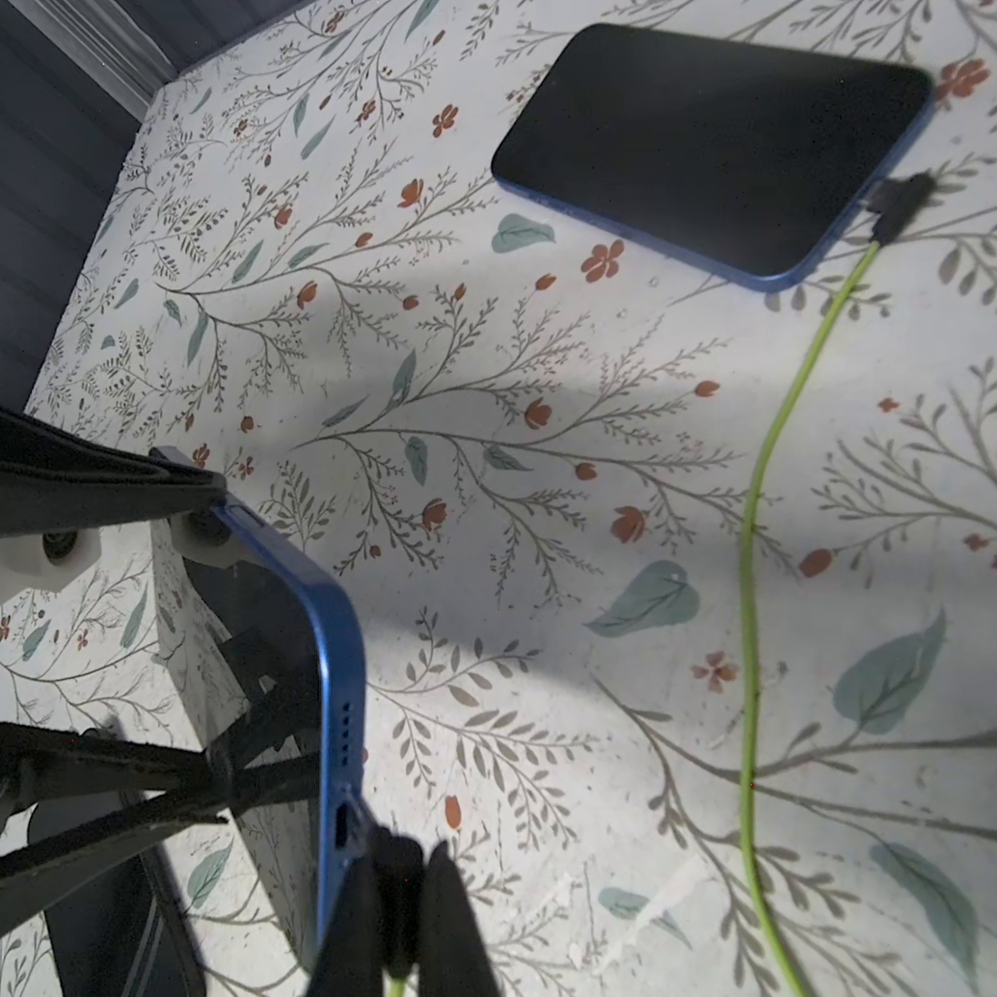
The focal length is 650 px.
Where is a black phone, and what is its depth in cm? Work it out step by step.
Location: (718, 148)
Edge pixels: (664, 252), (748, 45)
Size in the image = √((748 − 664)² + (252 − 45)²) = 223 px
True size ≈ 7.8 cm
Depth = focal length × true size / size in the image = 650 × 7.8 / 223 = 22.7 cm
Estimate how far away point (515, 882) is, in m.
0.19
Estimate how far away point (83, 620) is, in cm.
38.8
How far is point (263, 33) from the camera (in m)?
0.50
